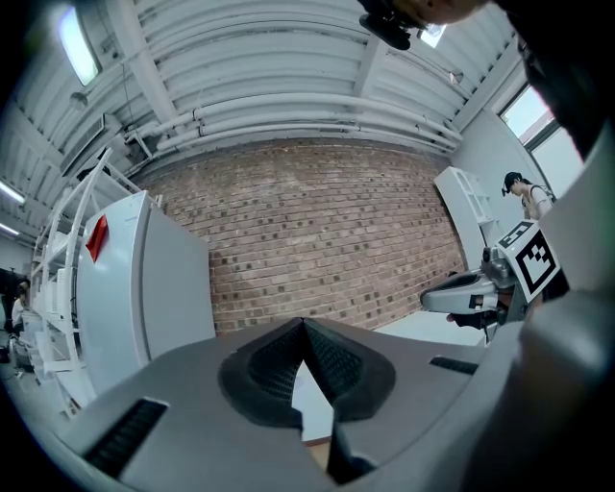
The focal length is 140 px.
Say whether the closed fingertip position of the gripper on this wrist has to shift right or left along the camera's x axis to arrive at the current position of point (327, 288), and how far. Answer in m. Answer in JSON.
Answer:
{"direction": "right", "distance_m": 0.129}

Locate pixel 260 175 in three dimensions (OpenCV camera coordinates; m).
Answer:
(-0.373, -0.575, 1.116)

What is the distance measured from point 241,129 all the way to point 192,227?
0.932m

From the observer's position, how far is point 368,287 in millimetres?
939

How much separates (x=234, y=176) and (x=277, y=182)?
1.227 ft

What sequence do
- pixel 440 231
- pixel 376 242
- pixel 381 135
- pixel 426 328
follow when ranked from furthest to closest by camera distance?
pixel 381 135 → pixel 440 231 → pixel 376 242 → pixel 426 328

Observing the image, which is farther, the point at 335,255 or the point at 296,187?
the point at 296,187

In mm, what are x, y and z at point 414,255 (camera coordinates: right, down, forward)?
(911, 89, 1055)

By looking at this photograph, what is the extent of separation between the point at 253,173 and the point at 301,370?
137.0cm

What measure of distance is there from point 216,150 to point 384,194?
66.31 inches

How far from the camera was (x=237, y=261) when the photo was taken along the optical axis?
0.897 metres

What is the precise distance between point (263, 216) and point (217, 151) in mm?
942

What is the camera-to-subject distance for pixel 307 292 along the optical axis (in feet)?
2.915

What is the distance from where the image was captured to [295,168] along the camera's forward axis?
3.834ft

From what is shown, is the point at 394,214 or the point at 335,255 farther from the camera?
the point at 394,214

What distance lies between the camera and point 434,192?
133.2 centimetres

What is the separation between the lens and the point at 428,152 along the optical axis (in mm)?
1621

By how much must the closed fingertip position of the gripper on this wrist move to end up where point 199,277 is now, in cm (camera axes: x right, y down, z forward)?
(-58.7, 12.5, 57.1)

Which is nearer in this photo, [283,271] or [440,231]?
[283,271]

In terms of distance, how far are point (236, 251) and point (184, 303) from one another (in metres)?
0.465

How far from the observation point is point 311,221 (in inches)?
40.68

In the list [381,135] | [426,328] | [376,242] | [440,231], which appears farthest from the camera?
[381,135]

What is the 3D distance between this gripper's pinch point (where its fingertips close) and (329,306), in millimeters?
850

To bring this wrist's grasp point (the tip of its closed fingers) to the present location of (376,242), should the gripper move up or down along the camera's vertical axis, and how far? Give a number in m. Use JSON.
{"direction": "up", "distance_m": 0.068}

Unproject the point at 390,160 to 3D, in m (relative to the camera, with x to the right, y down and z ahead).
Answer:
(0.952, -0.941, 1.371)

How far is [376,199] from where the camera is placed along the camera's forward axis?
1168 mm

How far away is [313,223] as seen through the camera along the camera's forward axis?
1.031 m
